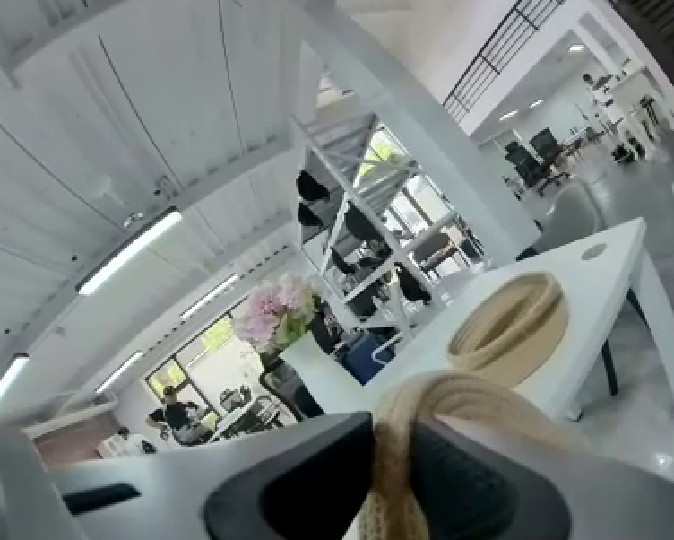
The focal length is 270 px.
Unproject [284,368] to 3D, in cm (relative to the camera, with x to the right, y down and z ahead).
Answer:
(-40.5, 71.9, 194.2)

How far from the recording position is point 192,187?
2.66m

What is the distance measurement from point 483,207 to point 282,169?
113.25 inches

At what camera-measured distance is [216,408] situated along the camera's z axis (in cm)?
463.5

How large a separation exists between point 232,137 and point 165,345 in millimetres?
4164

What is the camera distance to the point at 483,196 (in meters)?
1.22

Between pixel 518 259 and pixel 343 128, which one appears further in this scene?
pixel 343 128

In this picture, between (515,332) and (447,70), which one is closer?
(515,332)

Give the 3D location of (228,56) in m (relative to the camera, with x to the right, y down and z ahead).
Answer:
(-0.846, -1.529, 1.679)

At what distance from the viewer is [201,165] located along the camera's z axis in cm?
253.6

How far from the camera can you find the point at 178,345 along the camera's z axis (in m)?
4.84

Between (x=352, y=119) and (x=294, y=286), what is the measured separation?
149.7 centimetres

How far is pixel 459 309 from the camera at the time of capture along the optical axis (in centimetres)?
73.8

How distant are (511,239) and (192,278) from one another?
4464 millimetres

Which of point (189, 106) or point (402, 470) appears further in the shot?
point (189, 106)

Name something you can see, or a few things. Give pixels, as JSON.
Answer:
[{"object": "lid", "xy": [404, 533]}]

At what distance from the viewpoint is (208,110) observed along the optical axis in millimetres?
2022

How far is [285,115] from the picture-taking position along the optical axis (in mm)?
2561
